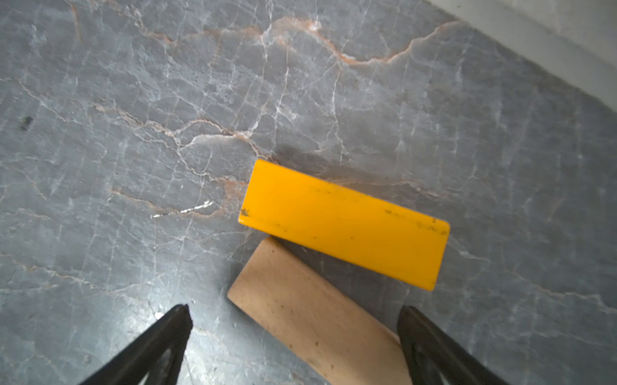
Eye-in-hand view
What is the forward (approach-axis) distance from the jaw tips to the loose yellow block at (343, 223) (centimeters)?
1.7 cm

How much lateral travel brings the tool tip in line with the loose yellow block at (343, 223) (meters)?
0.019 m right

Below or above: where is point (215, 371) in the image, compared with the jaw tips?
below

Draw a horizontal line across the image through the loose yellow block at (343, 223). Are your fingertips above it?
no

